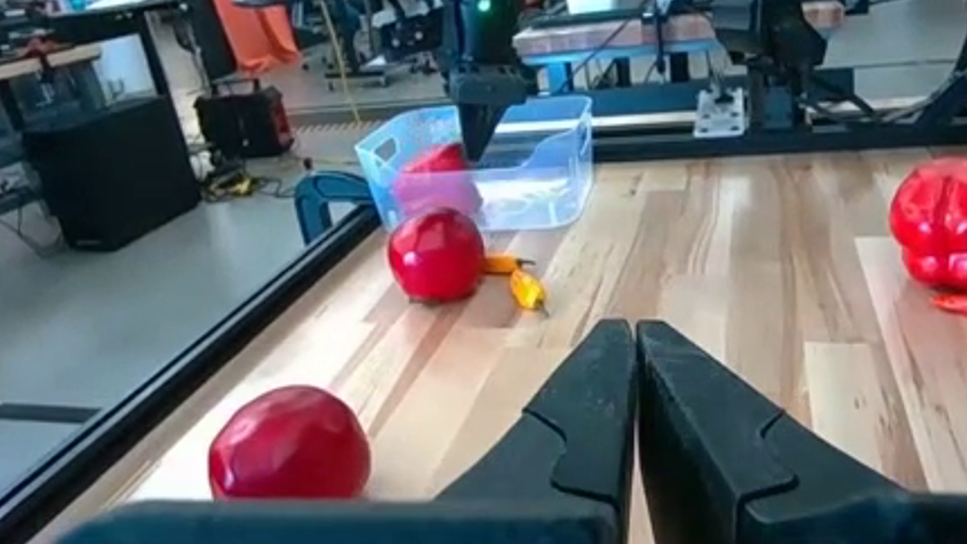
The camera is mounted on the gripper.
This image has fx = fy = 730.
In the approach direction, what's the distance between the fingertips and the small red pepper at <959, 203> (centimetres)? 30 cm.
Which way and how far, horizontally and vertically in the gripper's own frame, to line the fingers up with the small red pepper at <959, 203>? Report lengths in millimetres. 211 mm to the right, 71 mm down.
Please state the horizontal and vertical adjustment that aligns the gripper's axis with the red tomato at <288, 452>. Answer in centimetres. 13 cm to the left, 13 cm down.
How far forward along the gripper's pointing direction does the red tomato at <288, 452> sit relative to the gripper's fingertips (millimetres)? 155 mm.
